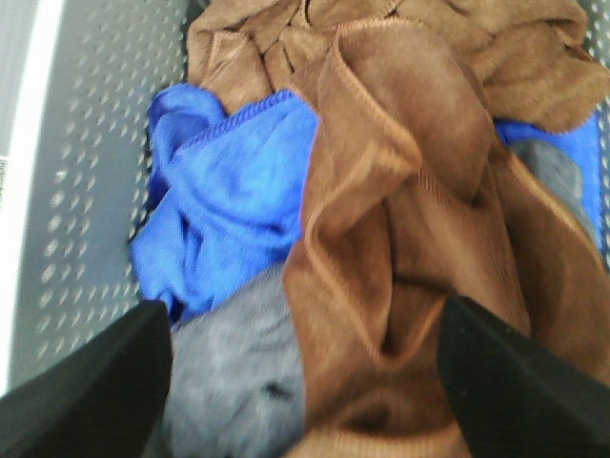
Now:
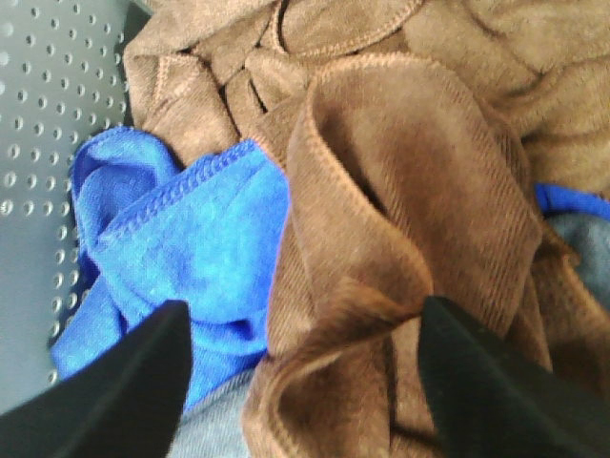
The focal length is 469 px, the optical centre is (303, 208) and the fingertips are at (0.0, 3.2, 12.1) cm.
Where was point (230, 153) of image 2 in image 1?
[268, 100]
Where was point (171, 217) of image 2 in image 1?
[226, 142]
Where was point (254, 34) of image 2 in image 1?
[287, 15]
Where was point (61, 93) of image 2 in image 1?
[146, 51]
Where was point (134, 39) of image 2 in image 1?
[198, 18]
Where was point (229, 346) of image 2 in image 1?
[268, 241]
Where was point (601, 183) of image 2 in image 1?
[539, 112]
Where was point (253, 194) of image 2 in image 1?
[286, 129]
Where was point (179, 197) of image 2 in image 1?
[233, 128]
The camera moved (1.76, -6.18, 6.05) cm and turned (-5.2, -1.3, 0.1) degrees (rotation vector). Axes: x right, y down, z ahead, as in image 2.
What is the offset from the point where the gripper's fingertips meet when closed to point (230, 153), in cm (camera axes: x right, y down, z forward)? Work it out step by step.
Same point in image 1: (268, 100)
Lens distortion: small
Without the rotation = (268, 100) rotated by (5.2, 1.3, -0.1) degrees = (278, 54)
Disparity in y = 54 − 153 = -99 px
Pixels from centre = 54 − 208 = -154 px
Depth = (focal length × move down − pixels from centre × move ahead) / disparity = (469 × (-6.18) − (-154) × 6.05) / (-99) = (-2898.42 − (-931.7)) / (-99) = -1966.72 / (-99) = 19.9 cm
Right of the camera = (x − centre x) × depth / focal length = (230 − 303) × 19.9 / 469 = -3.1 cm
Down from the camera = (y − centre y) × depth / focal length = (153 − 208) × 19.9 / 469 = -2.3 cm
Offset = (right, down, depth) − fingertips = (-3.1, -2.3, 19.9) − (0.0, 3.2, 12.1) = (-3.1, -5.5, 7.8) cm
Is that point where the fingertips would close? no
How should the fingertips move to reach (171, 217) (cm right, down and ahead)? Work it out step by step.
Same point in image 1: (226, 142)
Lens distortion: small
Without the rotation = (226, 142) rotated by (5.2, 1.3, -0.1) degrees = (236, 98)
Disparity in y = 98 − 217 = -119 px
Pixels from centre = 98 − 208 = -110 px
Depth = (focal length × move down − pixels from centre × move ahead) / disparity = (469 × (-6.18) − (-110) × 6.05) / (-119) = (-2898.42 − (-665.5)) / (-119) = -2232.92 / (-119) = 18.8 cm
Right of the camera = (x − centre x) × depth / focal length = (171 − 303) × 18.8 / 469 = -5.3 cm
Down from the camera = (y − centre y) × depth / focal length = (217 − 208) × 18.8 / 469 = 0.4 cm
Offset = (right, down, depth) − fingertips = (-5.3, 0.4, 18.8) − (0.0, 3.2, 12.1) = (-5.3, -2.8, 6.7) cm
Is that point where the fingertips would close? no
